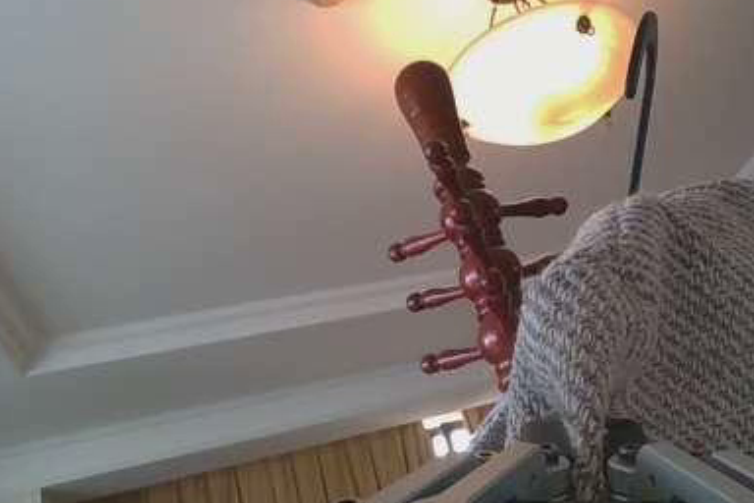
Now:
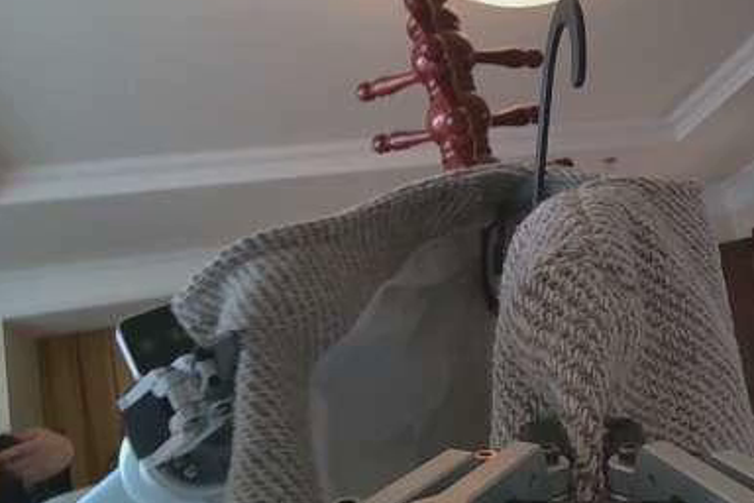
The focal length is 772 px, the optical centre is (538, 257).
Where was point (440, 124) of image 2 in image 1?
[473, 282]
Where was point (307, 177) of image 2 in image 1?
[338, 321]
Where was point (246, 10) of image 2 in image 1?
[274, 169]
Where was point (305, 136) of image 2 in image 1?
[334, 281]
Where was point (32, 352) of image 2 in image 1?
out of view
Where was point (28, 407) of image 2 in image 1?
out of view
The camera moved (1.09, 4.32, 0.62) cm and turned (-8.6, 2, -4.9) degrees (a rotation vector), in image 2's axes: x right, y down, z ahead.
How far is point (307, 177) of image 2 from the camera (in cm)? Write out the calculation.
Match in image 1: (338, 321)
Lens distortion: small
Without the rotation = (338, 321) rotated by (8.6, -2, 4.9) degrees = (309, 186)
Shift in y = 186 - 177 = 9 px, too small to triangulate
Depth: about 374.6 cm
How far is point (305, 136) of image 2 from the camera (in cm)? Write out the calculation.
Match in image 1: (334, 281)
Lens distortion: small
Without the rotation = (334, 281) rotated by (8.6, -2, 4.9) degrees = (307, 145)
Shift in y = 145 - 136 = 9 px, too small to triangulate
Depth: about 362.1 cm
